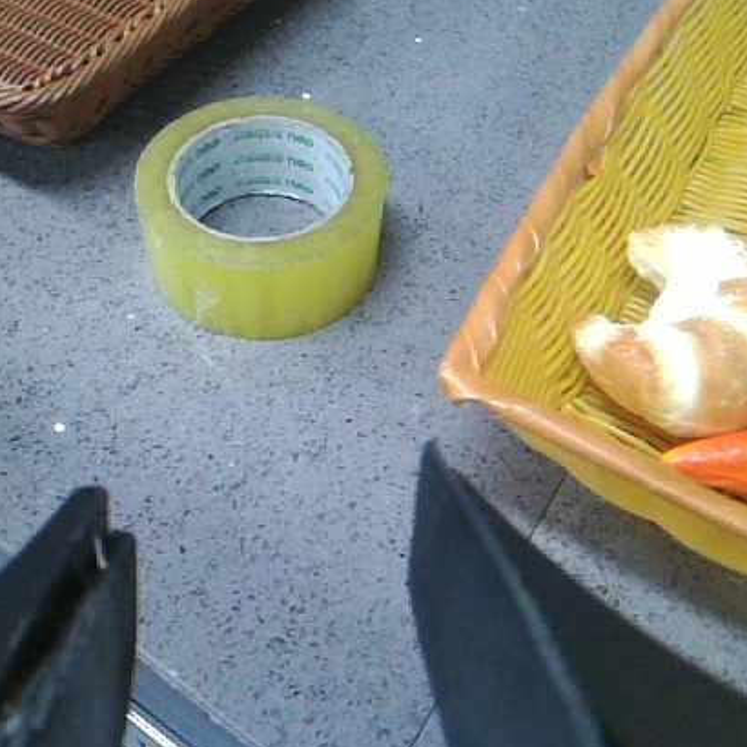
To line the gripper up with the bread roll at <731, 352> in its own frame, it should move 162 mm to the right and 56 mm down.
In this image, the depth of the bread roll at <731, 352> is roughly 313 mm.
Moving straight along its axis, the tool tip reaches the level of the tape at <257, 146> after 332 mm.
